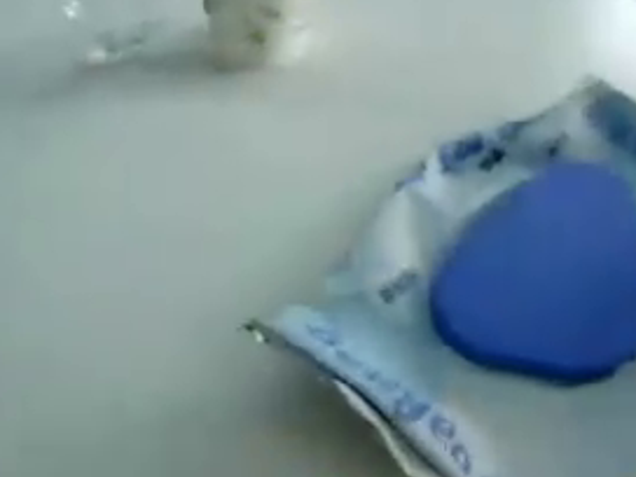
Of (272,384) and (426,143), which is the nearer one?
(272,384)

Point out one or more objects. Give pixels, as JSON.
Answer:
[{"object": "clear plastic bag", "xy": [415, 337]}, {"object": "white round table", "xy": [24, 284]}]

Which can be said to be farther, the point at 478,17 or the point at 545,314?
the point at 478,17

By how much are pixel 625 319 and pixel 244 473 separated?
5.32 inches

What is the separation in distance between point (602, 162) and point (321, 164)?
12.5 centimetres

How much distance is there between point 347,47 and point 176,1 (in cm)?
12.2

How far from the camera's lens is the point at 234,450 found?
0.133 m

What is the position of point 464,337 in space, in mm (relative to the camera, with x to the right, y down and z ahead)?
(43, 30, 143)

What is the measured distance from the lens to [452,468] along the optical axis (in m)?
0.105

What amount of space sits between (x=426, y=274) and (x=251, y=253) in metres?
0.061

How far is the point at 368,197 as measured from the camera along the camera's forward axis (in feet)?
0.621

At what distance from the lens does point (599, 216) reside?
0.172m

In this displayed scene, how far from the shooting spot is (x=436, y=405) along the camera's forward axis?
128 mm

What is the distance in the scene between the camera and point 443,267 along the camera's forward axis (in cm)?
15.9

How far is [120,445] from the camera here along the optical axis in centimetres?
13.2

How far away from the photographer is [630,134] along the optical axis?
0.646 feet

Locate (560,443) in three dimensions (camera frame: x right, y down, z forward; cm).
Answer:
(6.9, 6.1, 12.5)
